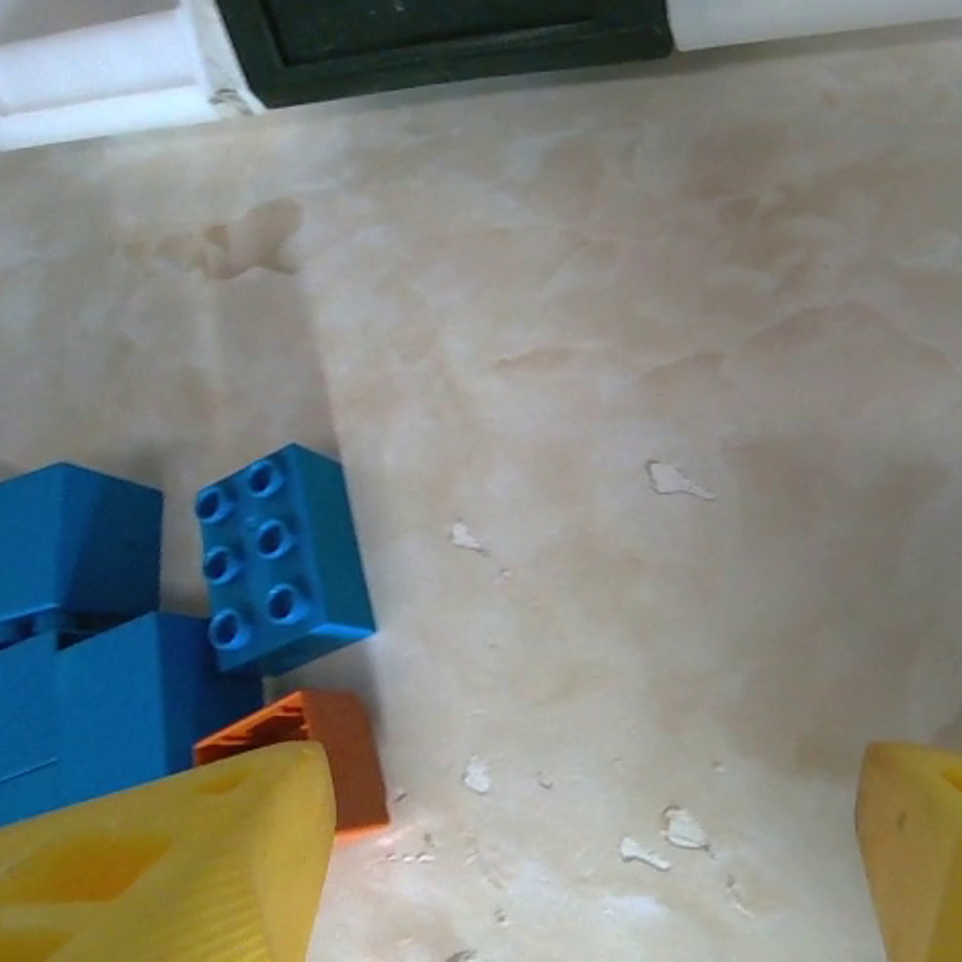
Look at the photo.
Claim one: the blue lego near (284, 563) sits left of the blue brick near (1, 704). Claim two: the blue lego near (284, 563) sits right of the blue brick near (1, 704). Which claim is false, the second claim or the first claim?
The first claim
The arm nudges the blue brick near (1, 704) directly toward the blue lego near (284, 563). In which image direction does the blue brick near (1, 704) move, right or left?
Right
